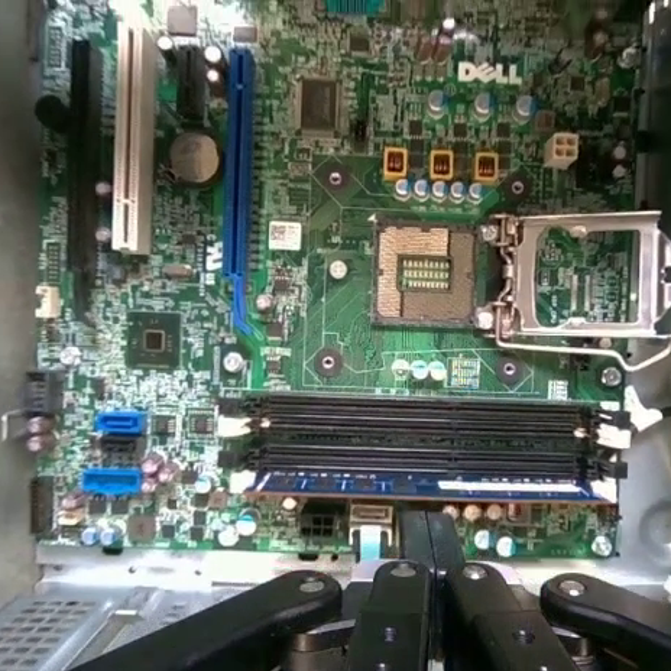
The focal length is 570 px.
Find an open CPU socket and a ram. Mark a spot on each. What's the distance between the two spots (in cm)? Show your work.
Open CPU socket: pixel (428, 274), depth ≈ 23.4 cm
Ram: pixel (421, 485), depth ≈ 22.0 cm
Gap in the image plane ≈ 8.3 cm
Depth gap = 23.4 - 22.0 = 1.4 cm
Straight-line distance = sqrt(gap in the image plane^2 + depth gap^2) = sqrt(8.3^2 + 1.4^2) = 8.4 cm
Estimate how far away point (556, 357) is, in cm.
23.8
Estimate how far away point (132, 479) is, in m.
0.23
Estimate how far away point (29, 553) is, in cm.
23.6
